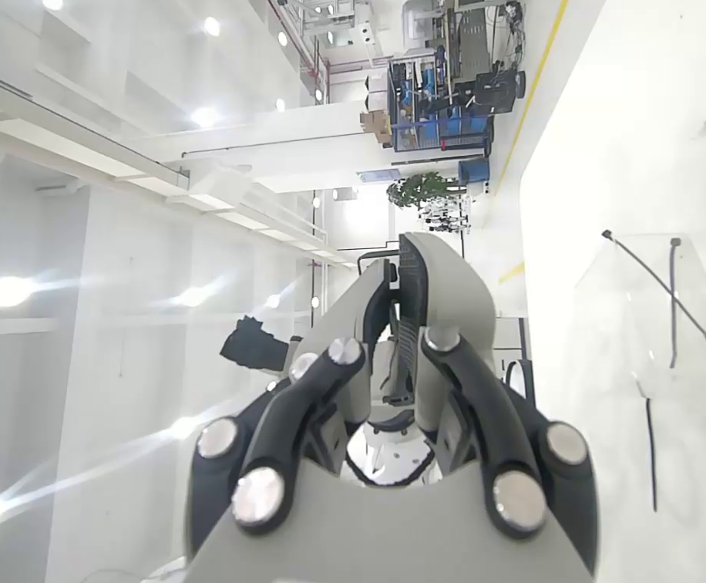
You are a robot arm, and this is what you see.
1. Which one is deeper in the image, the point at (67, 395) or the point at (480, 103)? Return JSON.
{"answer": "point at (67, 395)"}
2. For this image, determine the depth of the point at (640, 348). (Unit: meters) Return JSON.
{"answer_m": 0.26}
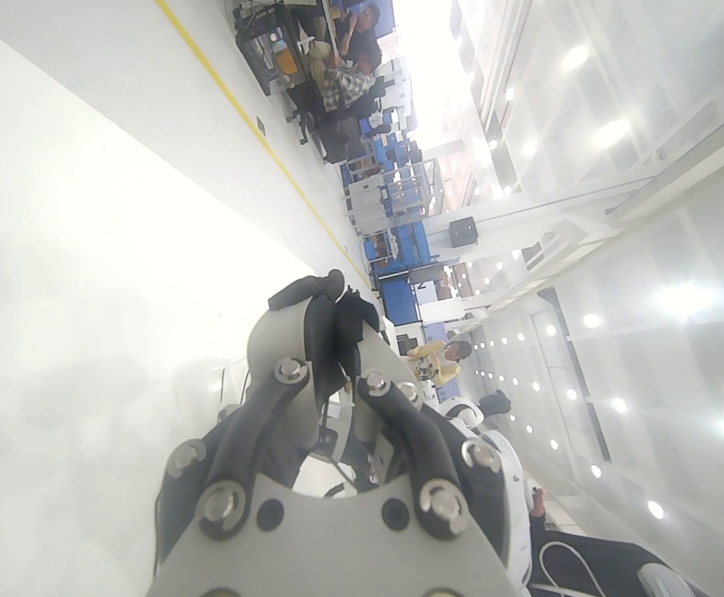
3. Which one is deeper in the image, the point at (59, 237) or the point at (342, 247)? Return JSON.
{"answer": "point at (342, 247)"}
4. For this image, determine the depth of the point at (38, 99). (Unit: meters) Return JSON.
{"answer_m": 0.22}
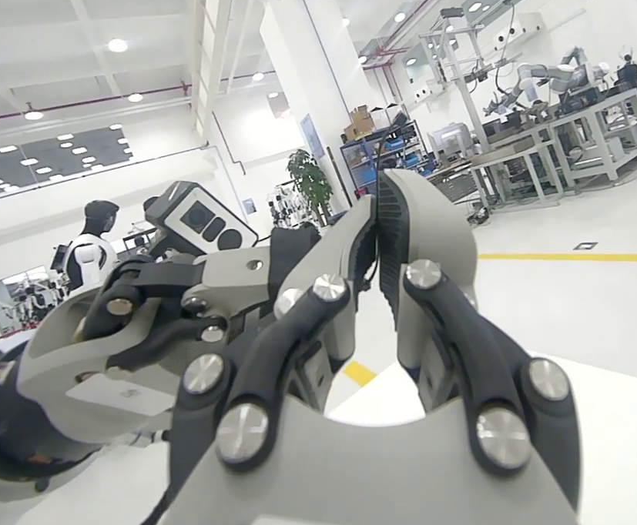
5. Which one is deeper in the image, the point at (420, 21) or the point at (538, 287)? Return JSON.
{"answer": "point at (420, 21)"}
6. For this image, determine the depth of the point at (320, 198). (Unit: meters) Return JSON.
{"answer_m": 6.35}
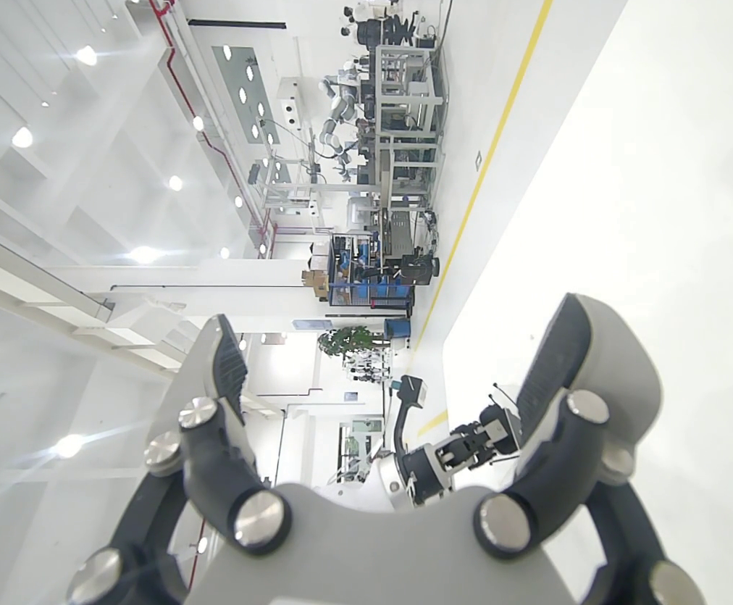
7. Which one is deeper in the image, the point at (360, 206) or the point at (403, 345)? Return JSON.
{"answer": "point at (403, 345)"}
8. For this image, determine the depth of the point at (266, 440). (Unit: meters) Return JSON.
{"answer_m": 8.97}
